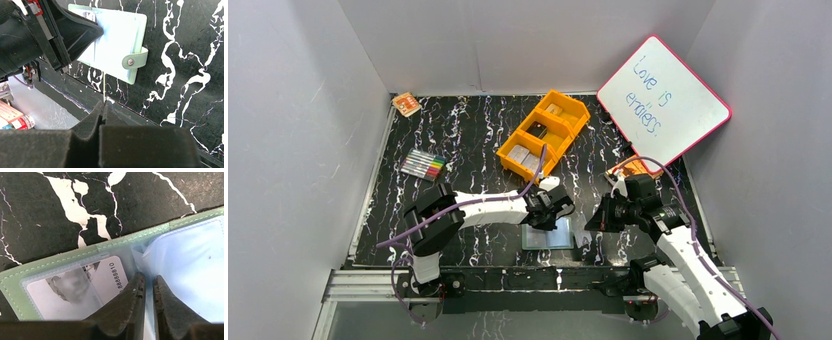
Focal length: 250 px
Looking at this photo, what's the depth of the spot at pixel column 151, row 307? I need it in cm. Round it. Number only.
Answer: 16
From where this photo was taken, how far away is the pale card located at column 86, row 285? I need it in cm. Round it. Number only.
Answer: 15
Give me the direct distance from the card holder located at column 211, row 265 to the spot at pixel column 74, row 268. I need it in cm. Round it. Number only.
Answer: 8
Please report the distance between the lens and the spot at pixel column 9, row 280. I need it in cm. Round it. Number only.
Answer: 15
